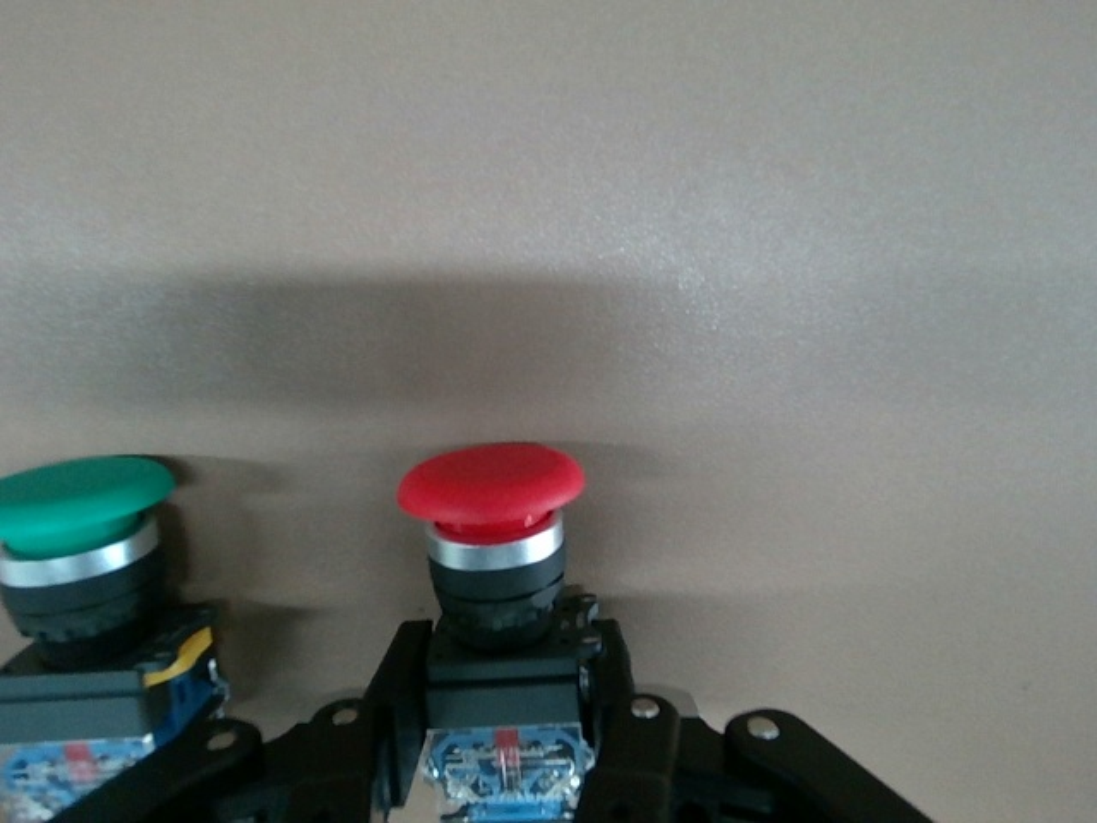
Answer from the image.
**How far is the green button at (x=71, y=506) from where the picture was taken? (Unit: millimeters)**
It's 133 millimeters away.

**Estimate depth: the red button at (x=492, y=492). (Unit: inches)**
Close to 5.3 inches.

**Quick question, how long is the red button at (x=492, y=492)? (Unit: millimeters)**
My estimate is 39 millimeters.

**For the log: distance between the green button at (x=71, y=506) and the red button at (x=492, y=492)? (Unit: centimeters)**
Straight line: 8.5 centimeters.

